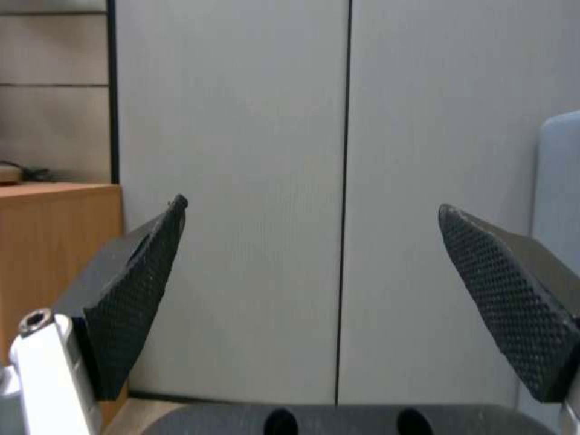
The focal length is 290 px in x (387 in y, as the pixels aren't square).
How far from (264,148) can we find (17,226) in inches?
17.79

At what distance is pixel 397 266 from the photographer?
2.185 ft

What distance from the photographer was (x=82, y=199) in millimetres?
598

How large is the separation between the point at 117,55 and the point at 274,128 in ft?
1.329

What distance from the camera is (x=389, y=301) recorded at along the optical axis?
67.6 cm

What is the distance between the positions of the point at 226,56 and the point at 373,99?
1.101 ft

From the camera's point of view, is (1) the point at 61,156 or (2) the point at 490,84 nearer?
(2) the point at 490,84

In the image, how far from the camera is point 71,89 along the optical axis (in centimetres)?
71.9

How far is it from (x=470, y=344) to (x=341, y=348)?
0.962 ft

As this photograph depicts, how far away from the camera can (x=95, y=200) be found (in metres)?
0.637

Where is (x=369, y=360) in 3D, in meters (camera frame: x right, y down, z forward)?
(0.186, 0.255, 0.697)

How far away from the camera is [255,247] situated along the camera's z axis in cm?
70.2

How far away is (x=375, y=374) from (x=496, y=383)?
0.271 metres

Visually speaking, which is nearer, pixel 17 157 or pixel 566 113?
pixel 566 113

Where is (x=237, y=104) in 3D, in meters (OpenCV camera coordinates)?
(-0.124, -0.195, 0.673)

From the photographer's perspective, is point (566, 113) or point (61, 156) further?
point (61, 156)

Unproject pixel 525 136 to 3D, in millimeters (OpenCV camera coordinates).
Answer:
(489, -127, 606)

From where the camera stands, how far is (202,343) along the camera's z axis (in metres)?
0.746

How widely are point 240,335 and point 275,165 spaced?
32.7 centimetres

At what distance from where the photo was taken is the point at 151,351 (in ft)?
2.511

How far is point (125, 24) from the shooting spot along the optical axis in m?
0.687
